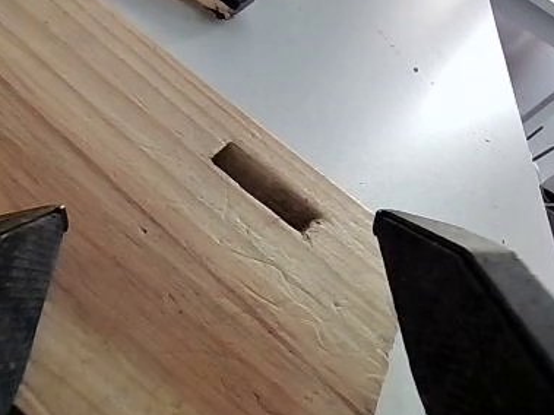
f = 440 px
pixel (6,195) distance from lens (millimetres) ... 97
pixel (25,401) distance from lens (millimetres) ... 86
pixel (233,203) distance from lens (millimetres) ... 124
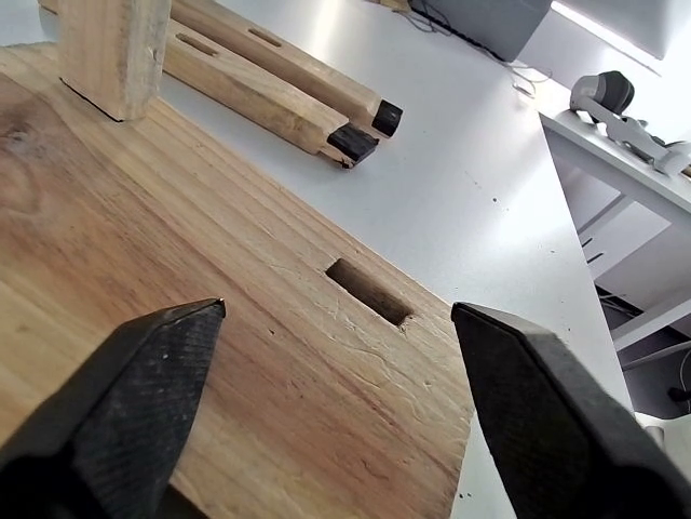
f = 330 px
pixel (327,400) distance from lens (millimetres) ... 95
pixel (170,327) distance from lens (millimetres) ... 70
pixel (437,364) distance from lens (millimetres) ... 117
